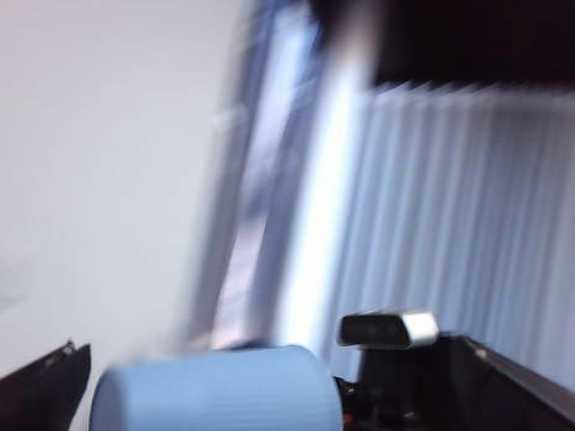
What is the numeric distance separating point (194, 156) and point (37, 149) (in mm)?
503

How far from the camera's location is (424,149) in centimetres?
258.6

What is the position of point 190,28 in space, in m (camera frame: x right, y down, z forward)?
(-0.226, -0.434, 1.317)

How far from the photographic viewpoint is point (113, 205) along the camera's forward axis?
1.06m

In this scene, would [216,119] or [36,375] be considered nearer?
[36,375]

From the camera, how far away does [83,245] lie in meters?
0.99

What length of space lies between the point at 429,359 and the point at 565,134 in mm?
2382

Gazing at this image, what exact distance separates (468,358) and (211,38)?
1.39 m

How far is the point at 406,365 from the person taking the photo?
0.37 meters

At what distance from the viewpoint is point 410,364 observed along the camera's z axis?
36.5 cm

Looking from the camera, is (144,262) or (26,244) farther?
(144,262)

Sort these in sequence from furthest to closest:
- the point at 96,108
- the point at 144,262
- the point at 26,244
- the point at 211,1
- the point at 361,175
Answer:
1. the point at 361,175
2. the point at 211,1
3. the point at 144,262
4. the point at 96,108
5. the point at 26,244

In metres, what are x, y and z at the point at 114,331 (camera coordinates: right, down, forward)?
(-0.338, 0.227, 1.068)

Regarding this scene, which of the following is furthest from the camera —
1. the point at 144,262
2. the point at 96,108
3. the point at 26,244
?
the point at 144,262

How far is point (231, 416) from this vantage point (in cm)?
25.5

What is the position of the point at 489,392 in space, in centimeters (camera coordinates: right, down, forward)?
(4.1, 3.6, 11.3)

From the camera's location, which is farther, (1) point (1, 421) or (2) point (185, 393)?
(2) point (185, 393)

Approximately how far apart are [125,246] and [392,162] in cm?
173.5

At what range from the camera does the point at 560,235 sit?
2367mm

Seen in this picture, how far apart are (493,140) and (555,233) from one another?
480 millimetres

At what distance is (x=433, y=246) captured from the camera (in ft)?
8.18

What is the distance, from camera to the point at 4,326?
32.16 inches

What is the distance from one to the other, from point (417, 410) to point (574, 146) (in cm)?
238.7
